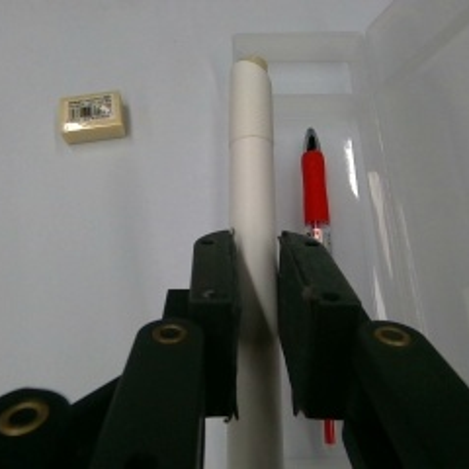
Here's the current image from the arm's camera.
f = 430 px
<question>How far is the red pen at pixel (315, 192) from me, looking through this camera?</question>
<answer>20 centimeters</answer>
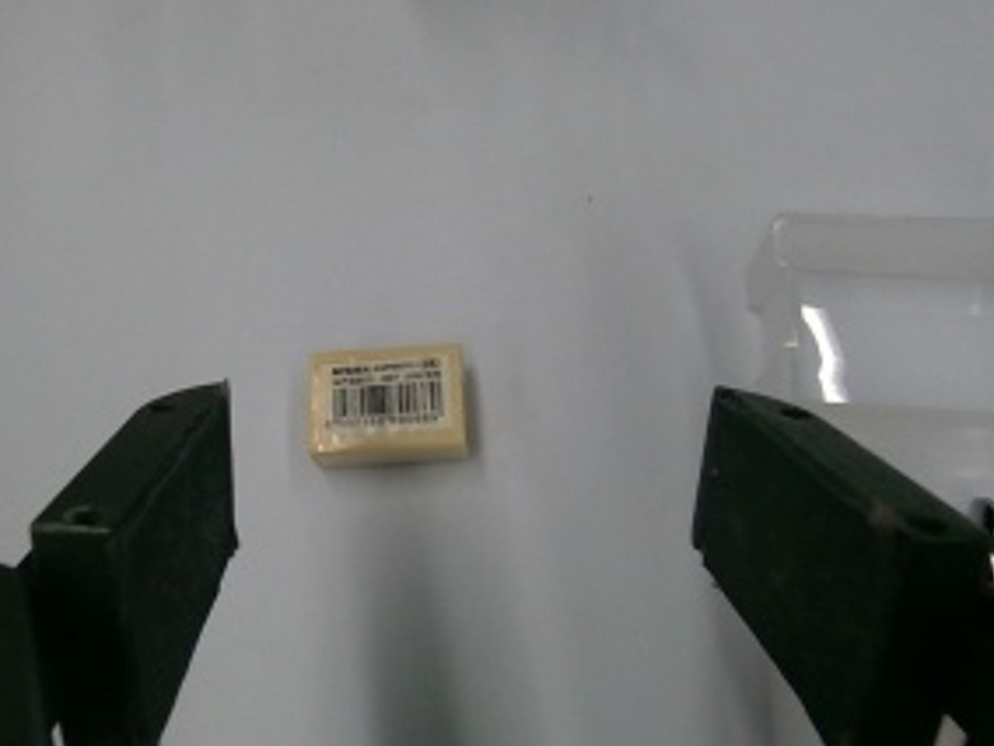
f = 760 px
<question>How far is the rectangular barcode-labelled eraser from me, looking through this camera?</question>
<answer>16 centimeters</answer>
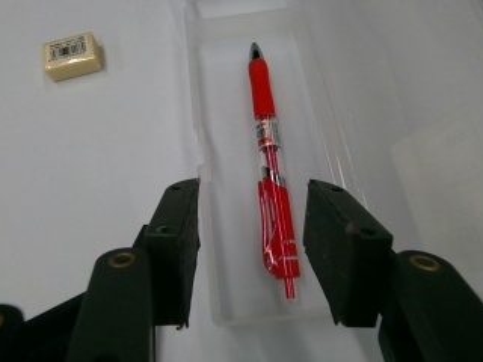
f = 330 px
<question>How far is the rectangular barcode-labelled eraser from me, looking through this camera?</question>
<answer>20 centimeters</answer>
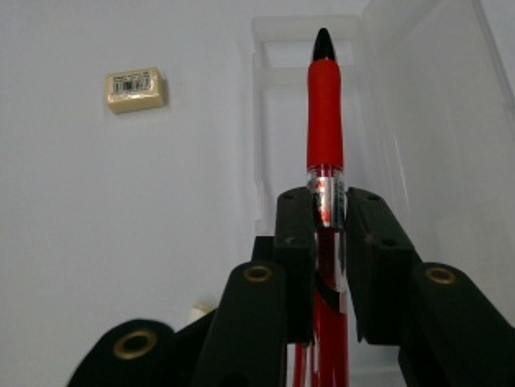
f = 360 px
<question>How far is the red pen from me, looking through this camera?</question>
<answer>10 centimeters</answer>
